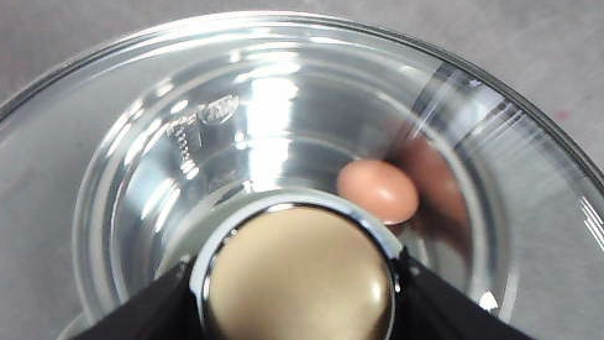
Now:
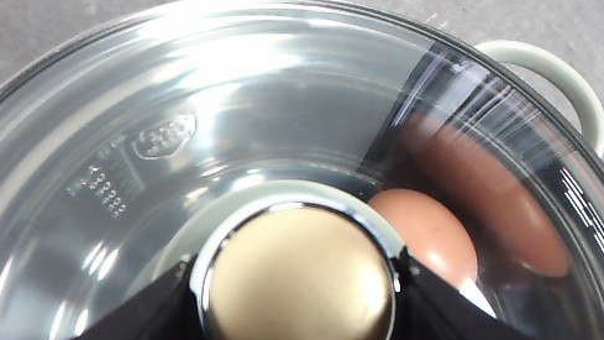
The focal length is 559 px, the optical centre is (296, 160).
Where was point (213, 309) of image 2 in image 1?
moved
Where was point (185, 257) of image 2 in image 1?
on the gripper
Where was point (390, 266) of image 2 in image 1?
on the gripper
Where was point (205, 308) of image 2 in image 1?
moved
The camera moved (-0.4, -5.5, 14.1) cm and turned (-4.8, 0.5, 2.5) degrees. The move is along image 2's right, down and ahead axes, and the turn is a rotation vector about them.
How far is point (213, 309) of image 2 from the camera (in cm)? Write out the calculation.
Same point in image 1: it moved, so can't triangulate
Depth by eye ≈ 10.7 cm
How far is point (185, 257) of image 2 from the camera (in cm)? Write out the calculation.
Same point in image 1: it moves with the camera, so can't triangulate
Depth by eye ≈ 13.0 cm
